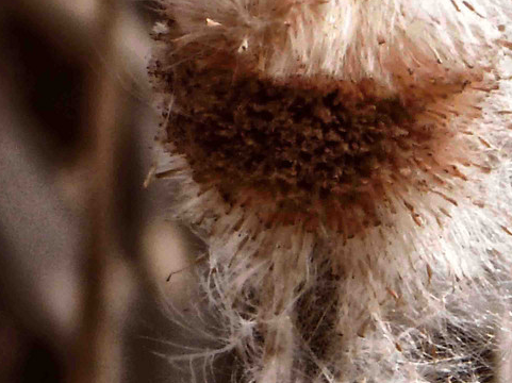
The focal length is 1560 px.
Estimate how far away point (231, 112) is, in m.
0.124
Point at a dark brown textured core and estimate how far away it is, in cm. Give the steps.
Pixel: (314, 137)
Opposite edges: (165, 131), (466, 147)
Apparent size = √((466 − 165)² + (147 − 131)²) = 301 px
Actual size ≈ 2.4 cm
Depth = focal length × actual size ÷ apparent size = 1560 × 2.4 ÷ 301 = 12.4 cm
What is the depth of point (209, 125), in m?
0.126
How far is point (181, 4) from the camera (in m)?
0.131
